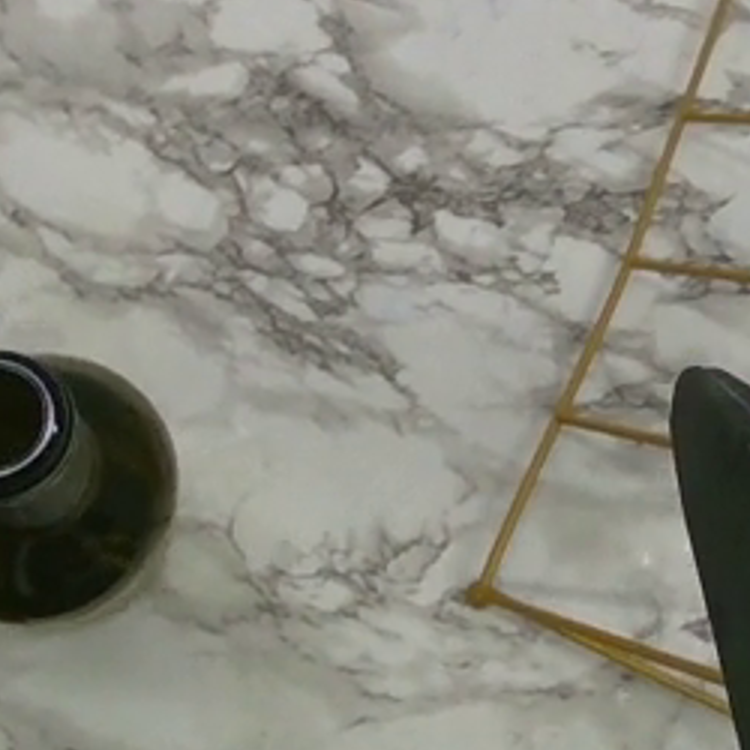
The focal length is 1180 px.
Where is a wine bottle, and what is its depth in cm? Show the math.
Position in the image: (106, 505)
Edge pixels: (58, 617), (78, 362)
Apparent span = √((78 - 58)² + (617 - 362)²) = 256 px
Physical span ≈ 6.7 cm
Distance from the camera = focal length · physical span / apparent span = 1180 · 6.7 / 256 = 30.9 cm
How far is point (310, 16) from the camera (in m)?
0.586
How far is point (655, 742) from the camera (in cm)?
50.7
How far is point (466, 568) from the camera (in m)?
0.516
